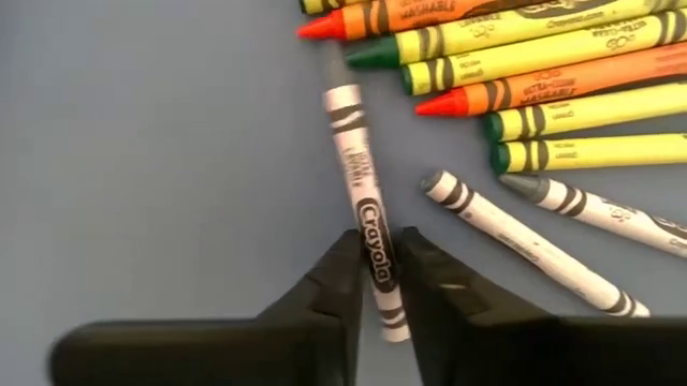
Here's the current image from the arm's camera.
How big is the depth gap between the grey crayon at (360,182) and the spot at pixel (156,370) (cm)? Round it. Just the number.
6
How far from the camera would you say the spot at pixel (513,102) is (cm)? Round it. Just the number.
10
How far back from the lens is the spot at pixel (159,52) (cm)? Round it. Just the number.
10
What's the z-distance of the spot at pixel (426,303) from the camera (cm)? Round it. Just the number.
8
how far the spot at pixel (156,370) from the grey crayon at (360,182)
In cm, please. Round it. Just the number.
7
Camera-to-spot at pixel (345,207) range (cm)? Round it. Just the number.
11
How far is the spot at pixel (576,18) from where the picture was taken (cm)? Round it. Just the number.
9
